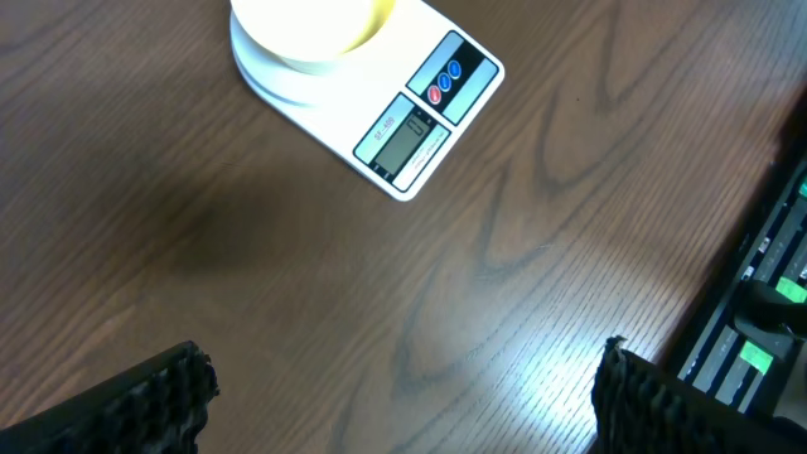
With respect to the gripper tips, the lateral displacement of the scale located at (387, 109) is 0.016 metres left.
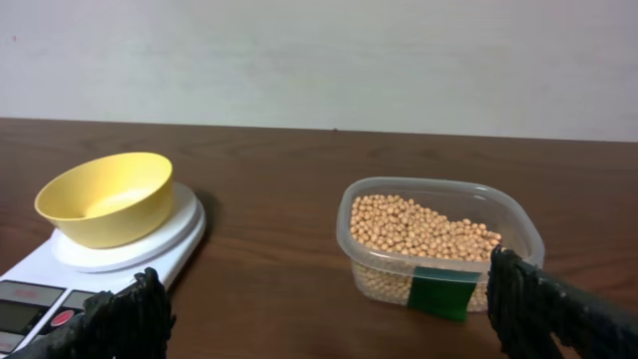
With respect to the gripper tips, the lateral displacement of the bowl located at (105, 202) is 0.233 metres left.
